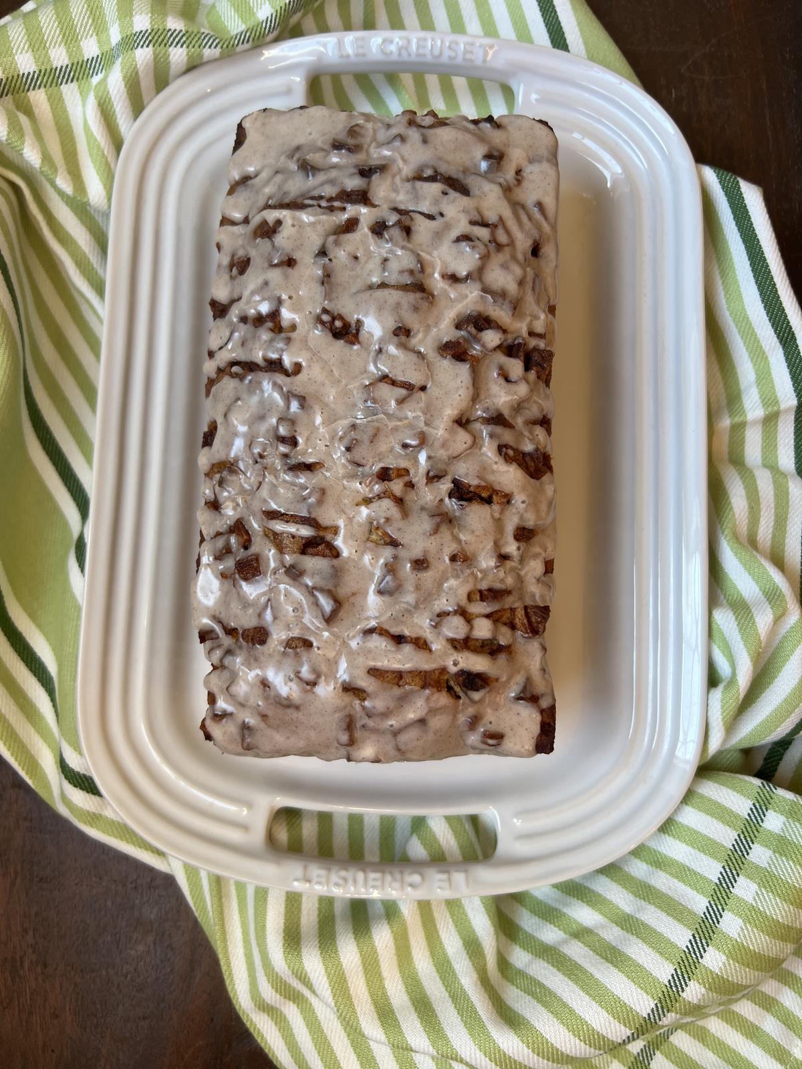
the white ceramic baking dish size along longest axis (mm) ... 333
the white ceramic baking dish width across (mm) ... 236
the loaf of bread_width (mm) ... 117
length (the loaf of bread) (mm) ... 219
